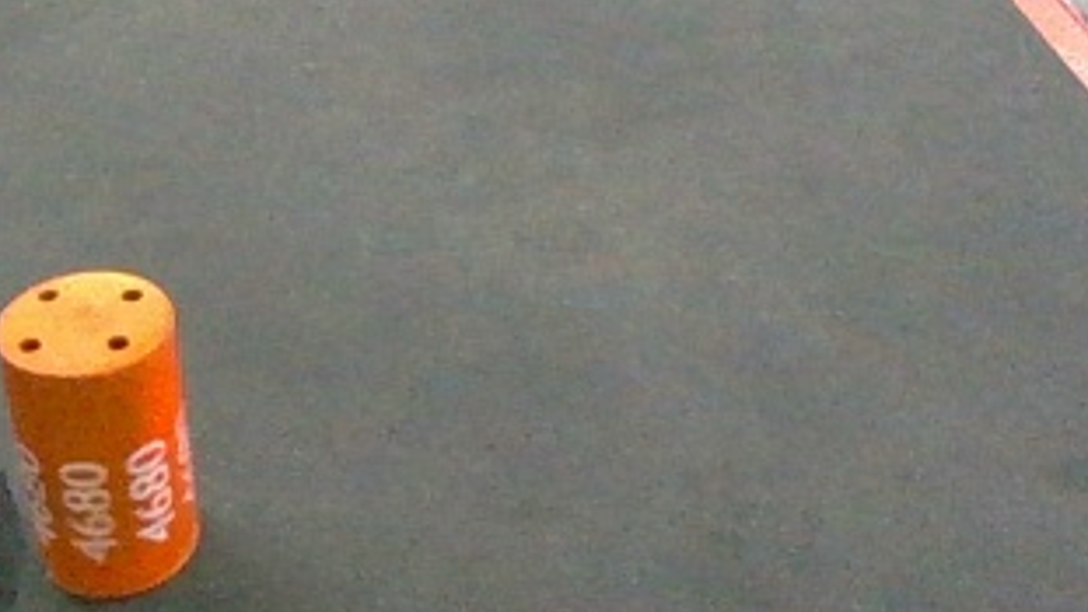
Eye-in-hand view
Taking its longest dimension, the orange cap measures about 9.0 cm.
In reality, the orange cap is 4.1 cm wide.
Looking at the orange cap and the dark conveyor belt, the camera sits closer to the orange cap.
